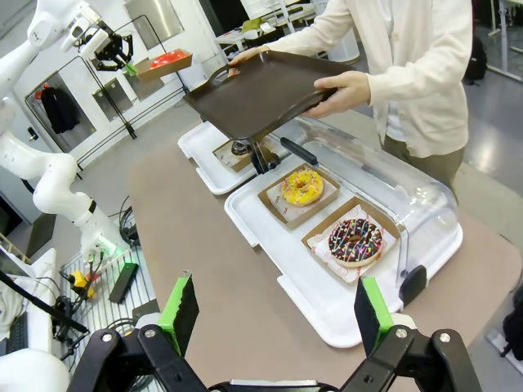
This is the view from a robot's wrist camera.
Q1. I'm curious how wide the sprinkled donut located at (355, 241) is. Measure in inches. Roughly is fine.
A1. 4

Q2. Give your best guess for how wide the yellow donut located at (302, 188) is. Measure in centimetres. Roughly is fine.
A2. 9

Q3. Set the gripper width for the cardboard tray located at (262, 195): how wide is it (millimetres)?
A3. 149

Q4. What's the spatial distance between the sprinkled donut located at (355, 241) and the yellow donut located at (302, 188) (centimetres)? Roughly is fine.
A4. 19

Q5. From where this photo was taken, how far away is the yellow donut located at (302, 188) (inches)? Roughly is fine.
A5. 25

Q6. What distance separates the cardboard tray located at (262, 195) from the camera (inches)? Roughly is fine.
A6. 26

